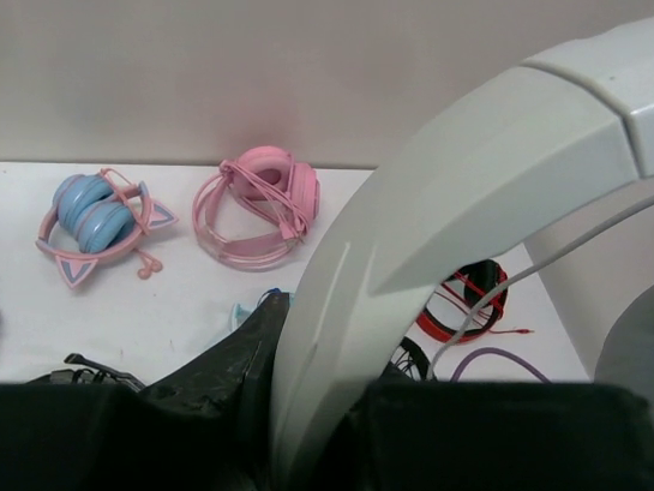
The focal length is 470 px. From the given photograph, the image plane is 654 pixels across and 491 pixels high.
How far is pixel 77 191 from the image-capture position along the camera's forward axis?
2.078 feet

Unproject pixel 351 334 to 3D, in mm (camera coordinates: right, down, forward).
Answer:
(4, 14, 74)

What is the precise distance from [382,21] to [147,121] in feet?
1.206

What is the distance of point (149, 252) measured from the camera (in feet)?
2.304

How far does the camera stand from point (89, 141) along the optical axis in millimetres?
705

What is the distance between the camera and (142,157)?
0.767 m

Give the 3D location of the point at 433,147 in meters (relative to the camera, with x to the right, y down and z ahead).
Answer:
(0.017, -0.016, 0.076)

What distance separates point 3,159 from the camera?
69.5 cm

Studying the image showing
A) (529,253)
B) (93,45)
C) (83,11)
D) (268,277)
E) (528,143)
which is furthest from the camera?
(529,253)

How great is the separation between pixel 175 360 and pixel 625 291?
2.565 feet

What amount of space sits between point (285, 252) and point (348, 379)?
68.8 centimetres

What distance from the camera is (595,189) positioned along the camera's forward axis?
0.210ft

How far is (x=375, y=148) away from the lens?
0.893 meters

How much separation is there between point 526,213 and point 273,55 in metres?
0.643

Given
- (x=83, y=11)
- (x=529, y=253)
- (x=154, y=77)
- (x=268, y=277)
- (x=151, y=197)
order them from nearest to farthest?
(x=83, y=11)
(x=154, y=77)
(x=151, y=197)
(x=268, y=277)
(x=529, y=253)

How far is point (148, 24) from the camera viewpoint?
56.2 centimetres

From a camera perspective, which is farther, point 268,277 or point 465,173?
point 268,277

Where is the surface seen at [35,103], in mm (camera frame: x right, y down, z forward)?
(-389, -189, 624)

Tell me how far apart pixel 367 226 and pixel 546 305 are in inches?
37.81

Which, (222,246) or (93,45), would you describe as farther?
(222,246)

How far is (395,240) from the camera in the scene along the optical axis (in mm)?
72

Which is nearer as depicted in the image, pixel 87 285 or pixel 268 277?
pixel 87 285
